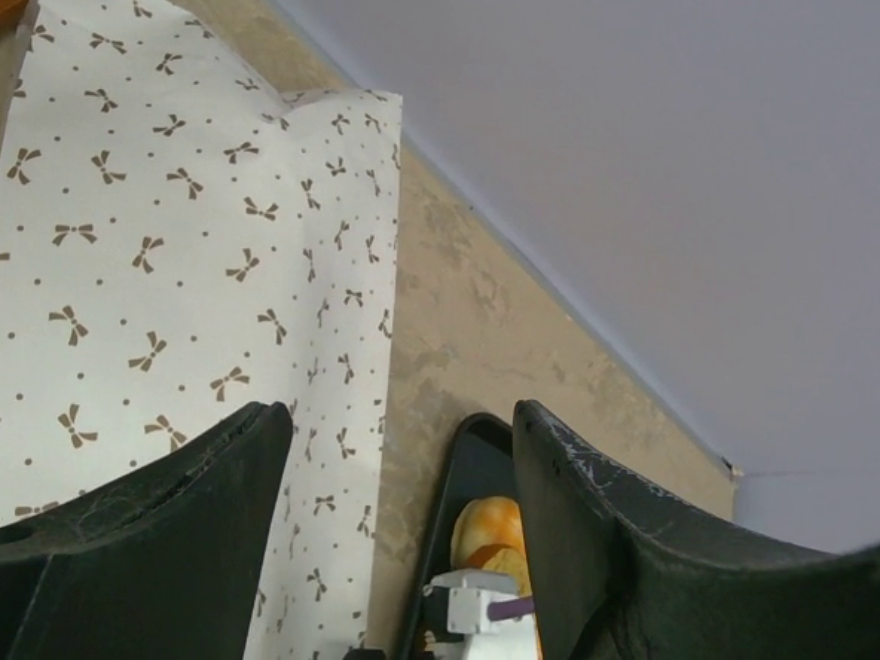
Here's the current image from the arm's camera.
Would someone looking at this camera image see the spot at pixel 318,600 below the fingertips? Yes.
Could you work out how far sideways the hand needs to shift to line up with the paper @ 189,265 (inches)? Left 4.3 inches.
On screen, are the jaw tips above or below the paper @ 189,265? Below.
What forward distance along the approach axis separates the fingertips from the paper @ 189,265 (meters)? Approx. 0.142 meters.
